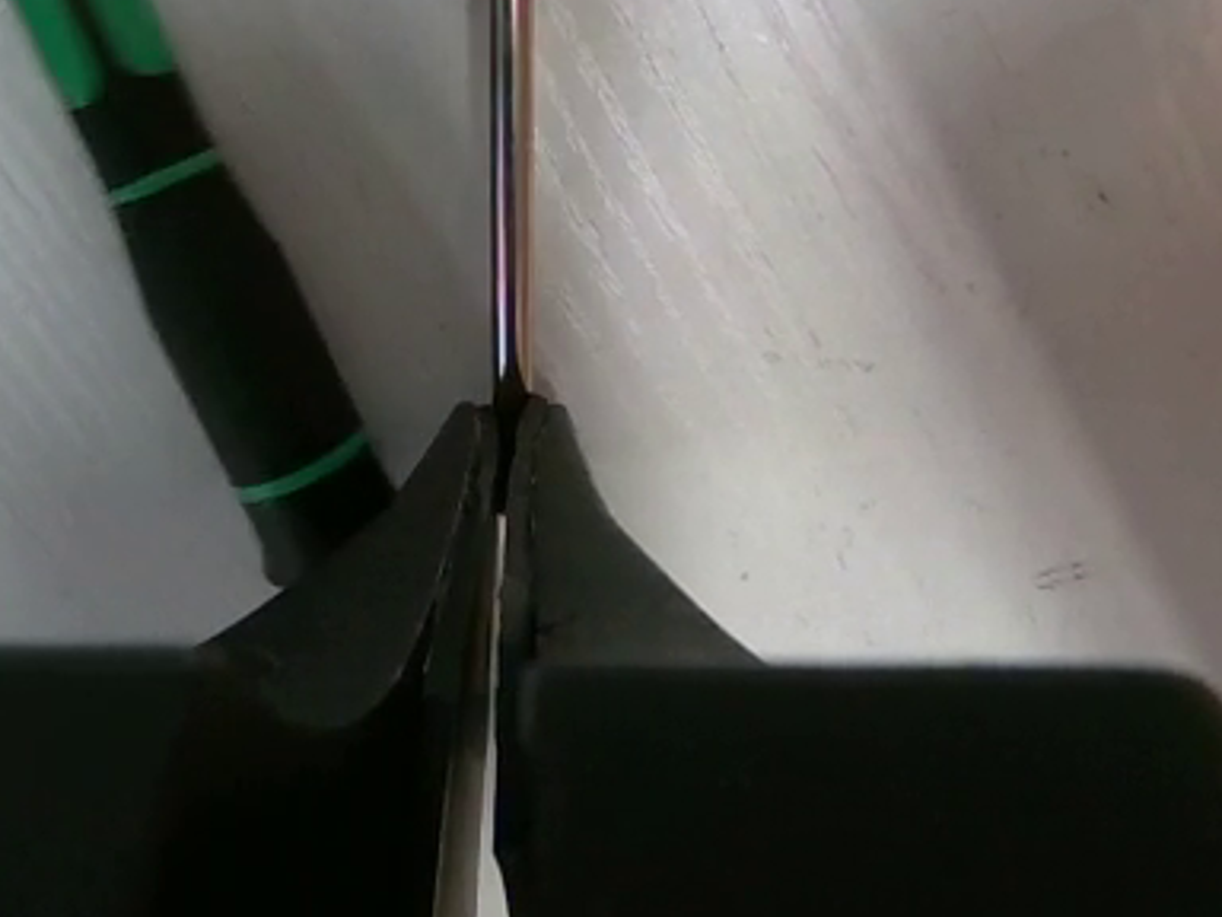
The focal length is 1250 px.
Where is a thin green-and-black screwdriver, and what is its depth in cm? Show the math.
Pixel: (243, 345)
Edges: (43, 58), (153, 8)
Apparent size = sqrt((153 - 43)^2 + (58 - 8)^2) = 121 px
Physical size ≈ 1.2 cm
Distance = focal length * physical size / apparent size = 1250 * 1.2 / 121 = 12.4 cm
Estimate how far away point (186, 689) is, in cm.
3.4
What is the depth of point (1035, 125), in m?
0.137
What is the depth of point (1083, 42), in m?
0.134
